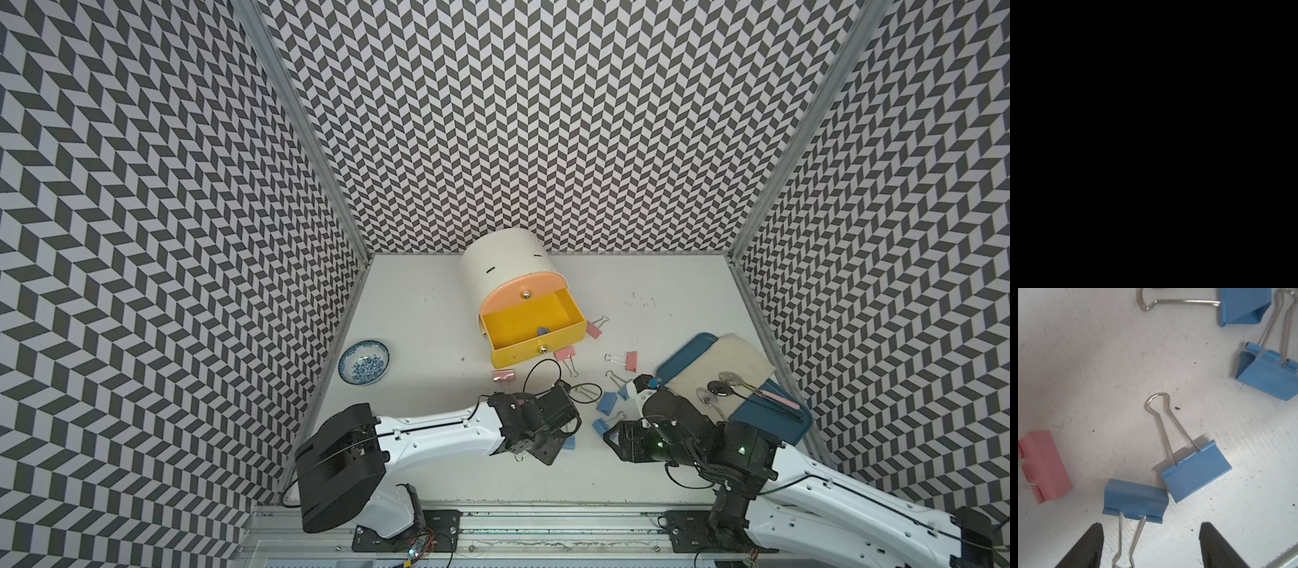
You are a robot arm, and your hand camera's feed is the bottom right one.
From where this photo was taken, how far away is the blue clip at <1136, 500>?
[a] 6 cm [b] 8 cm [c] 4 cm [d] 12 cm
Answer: d
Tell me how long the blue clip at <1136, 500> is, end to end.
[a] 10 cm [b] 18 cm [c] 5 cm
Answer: c
